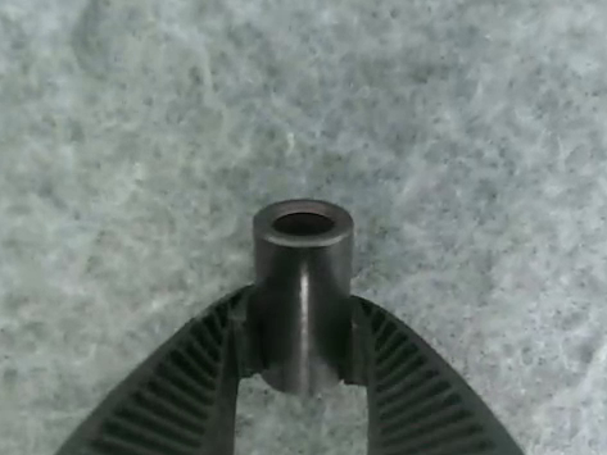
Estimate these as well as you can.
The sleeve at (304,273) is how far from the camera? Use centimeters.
The range from the camera to the sleeve at (304,273) is 10.7cm.
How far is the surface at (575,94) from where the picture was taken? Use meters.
Relative to the camera, the surface at (575,94) sits at a depth of 0.129m.
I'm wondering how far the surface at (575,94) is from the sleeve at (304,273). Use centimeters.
The segment joining the sleeve at (304,273) and the surface at (575,94) has a length of 7.7cm.
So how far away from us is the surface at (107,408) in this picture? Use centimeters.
The estimated depth of the surface at (107,408) from the camera is 9.3cm.
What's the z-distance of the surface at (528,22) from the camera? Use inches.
The surface at (528,22) appears at a camera distance of 5.0in.
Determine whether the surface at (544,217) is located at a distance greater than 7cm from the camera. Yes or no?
Yes
